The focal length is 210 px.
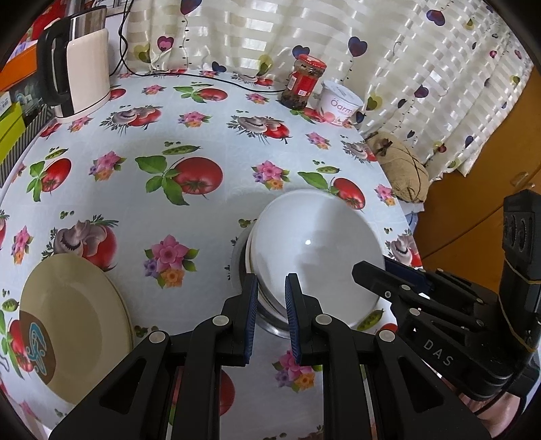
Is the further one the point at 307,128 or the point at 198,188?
the point at 307,128

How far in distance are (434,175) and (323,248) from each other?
890 millimetres

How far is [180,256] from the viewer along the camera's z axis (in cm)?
20.2

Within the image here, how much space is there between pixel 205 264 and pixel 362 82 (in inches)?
23.25

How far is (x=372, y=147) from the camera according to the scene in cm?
63.5

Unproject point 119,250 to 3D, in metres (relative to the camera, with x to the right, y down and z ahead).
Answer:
(-0.159, 0.025, 0.181)

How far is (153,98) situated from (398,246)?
1.812 feet

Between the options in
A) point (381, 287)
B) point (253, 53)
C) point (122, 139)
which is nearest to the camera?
point (381, 287)

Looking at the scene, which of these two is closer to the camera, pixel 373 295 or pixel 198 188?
pixel 373 295

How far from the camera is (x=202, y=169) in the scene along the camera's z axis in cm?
26.5

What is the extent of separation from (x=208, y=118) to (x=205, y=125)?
24mm

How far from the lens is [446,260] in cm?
71.6

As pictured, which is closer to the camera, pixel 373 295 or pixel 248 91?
pixel 373 295

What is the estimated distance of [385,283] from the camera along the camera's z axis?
0.423 ft

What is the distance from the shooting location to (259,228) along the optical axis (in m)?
0.139

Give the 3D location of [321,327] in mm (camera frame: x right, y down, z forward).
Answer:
(20, 39, 72)

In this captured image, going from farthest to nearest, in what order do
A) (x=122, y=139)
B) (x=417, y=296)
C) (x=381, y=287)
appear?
1. (x=122, y=139)
2. (x=381, y=287)
3. (x=417, y=296)

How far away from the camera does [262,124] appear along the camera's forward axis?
0.360m

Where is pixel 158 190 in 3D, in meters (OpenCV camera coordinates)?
(-0.136, -0.046, 0.229)

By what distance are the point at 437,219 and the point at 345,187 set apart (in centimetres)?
81.7

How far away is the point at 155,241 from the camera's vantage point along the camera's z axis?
0.200 metres

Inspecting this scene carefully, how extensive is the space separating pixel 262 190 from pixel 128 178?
183mm

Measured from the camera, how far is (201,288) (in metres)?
0.194
